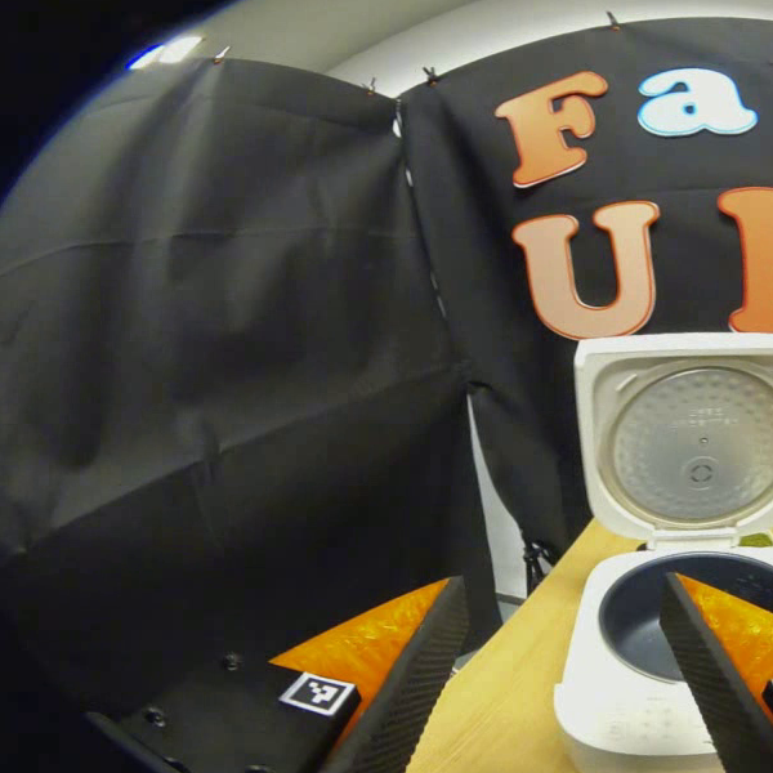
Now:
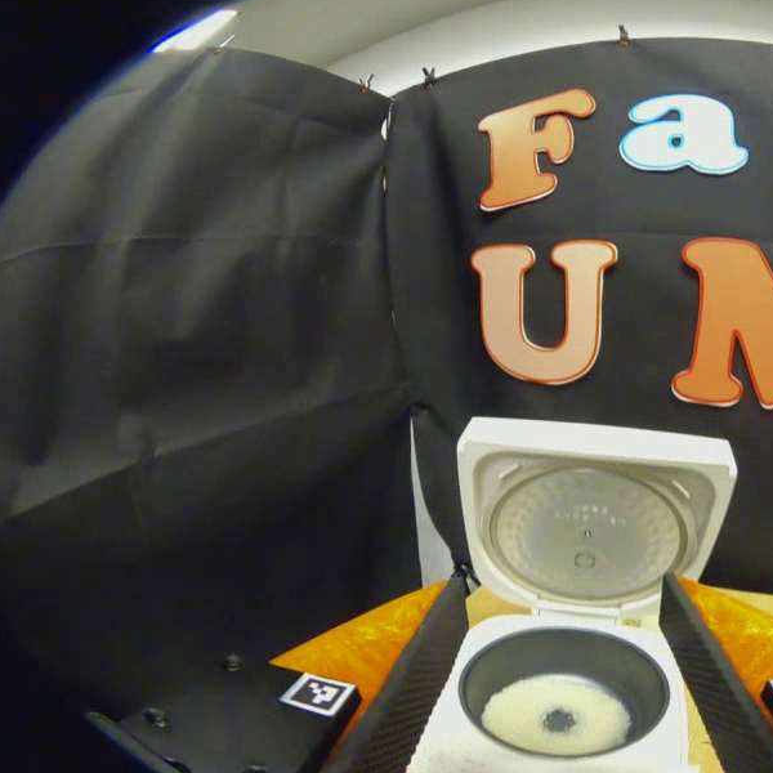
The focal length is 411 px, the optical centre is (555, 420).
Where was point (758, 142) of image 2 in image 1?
[762, 104]
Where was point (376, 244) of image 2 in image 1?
[412, 233]
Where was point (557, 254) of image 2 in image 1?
[599, 218]
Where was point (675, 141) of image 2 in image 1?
[688, 108]
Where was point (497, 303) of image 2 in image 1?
[546, 271]
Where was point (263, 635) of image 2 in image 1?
hidden
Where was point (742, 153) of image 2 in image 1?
[751, 115]
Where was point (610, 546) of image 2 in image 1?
[725, 453]
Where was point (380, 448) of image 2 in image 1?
[443, 429]
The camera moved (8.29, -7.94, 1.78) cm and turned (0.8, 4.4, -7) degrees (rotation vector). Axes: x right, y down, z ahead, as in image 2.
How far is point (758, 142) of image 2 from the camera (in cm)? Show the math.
In image 1: (762, 104)
Lens distortion: too large to triangulate
Depth by eye ≈ 50.2 cm
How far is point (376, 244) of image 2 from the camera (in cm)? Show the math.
In image 1: (412, 233)
Lens distortion: too large to triangulate
Depth by eye ≈ 90.6 cm
